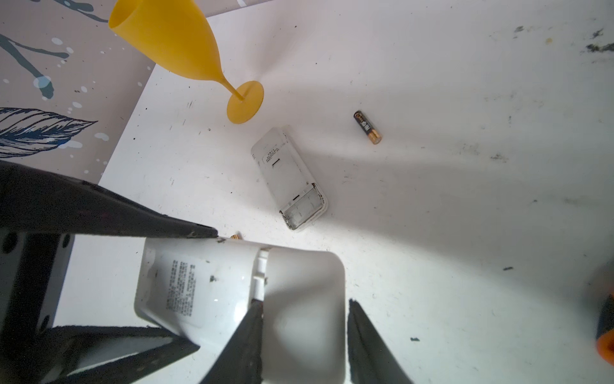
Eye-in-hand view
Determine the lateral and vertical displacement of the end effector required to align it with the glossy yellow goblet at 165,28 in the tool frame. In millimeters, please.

Shift 137mm to the left and 124mm up.

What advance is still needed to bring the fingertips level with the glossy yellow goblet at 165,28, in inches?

The glossy yellow goblet at 165,28: 7.8in.

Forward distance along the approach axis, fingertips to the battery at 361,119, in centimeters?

About 18.6cm, forward only.

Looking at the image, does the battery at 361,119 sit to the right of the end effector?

Yes.

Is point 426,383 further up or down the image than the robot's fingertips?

In the image, point 426,383 appears further down.

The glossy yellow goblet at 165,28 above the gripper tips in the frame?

Yes.

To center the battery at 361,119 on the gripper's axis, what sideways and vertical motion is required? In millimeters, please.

It's 65mm to the right and 44mm up in the gripper's frame.

